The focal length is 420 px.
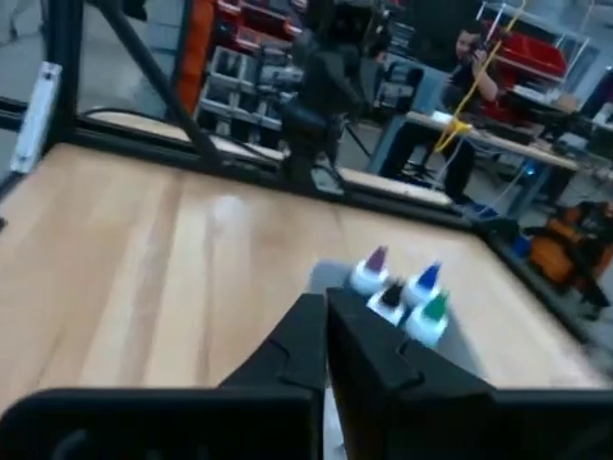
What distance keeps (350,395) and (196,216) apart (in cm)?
47.4

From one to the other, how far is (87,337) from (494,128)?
267.4cm

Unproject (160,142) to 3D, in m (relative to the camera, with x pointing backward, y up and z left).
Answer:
(-0.642, 0.138, 0.231)

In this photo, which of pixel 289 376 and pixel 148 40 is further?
pixel 148 40

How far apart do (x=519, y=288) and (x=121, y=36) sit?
67.7 cm

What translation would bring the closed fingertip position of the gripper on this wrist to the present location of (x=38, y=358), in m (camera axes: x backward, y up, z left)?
(-0.182, -0.075, 0.201)

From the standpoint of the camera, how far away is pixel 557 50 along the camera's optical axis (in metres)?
4.053

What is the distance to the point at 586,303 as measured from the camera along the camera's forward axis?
2773 mm

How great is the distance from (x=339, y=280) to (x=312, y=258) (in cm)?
16.2

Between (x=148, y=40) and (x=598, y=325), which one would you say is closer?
(x=148, y=40)

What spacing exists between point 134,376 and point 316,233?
34.1 cm

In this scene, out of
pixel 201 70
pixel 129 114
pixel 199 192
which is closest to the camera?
pixel 199 192

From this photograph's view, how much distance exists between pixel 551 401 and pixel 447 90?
2.592 m

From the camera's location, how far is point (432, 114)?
2.314 meters

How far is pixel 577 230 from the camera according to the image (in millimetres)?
2668

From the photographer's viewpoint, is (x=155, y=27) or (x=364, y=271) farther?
(x=155, y=27)

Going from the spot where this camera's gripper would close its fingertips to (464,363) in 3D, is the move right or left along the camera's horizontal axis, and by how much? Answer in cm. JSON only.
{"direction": "right", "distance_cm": 12.2}

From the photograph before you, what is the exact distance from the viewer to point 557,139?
3.249 meters

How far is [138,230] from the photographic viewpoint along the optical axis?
46.1 cm

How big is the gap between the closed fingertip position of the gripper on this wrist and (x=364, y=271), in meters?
0.249

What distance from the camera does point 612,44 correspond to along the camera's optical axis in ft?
13.404

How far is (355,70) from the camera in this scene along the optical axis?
0.420 meters

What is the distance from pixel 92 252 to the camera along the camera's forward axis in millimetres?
406

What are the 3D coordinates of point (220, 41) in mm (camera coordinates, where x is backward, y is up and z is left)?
(-2037, 933, 429)

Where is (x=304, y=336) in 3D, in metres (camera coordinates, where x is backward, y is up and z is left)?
(-0.076, -0.020, 0.000)

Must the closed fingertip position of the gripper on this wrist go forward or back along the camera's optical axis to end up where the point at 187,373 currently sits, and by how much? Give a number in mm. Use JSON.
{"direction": "forward", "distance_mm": 216}

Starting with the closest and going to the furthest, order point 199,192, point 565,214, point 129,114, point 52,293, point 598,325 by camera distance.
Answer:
point 52,293 < point 199,192 < point 129,114 < point 598,325 < point 565,214
